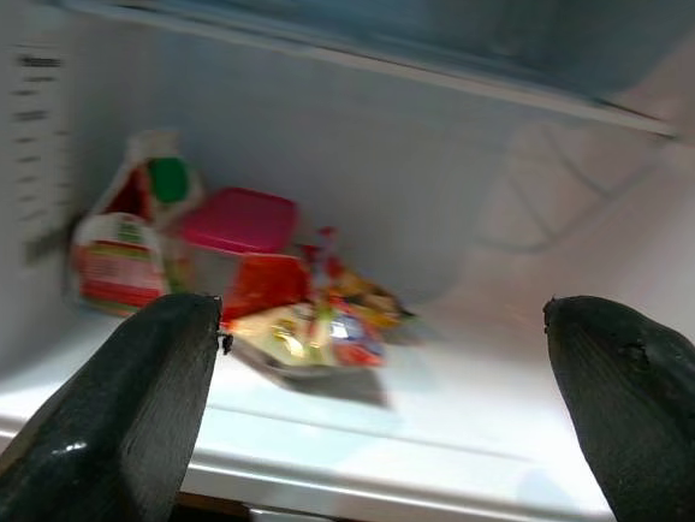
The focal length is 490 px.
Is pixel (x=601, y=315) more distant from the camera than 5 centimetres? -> yes
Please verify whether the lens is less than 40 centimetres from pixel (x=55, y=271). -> yes
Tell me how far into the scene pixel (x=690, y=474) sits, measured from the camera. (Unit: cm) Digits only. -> 6.0
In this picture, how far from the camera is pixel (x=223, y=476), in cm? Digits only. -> 24.7
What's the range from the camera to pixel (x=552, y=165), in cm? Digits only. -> 36.6
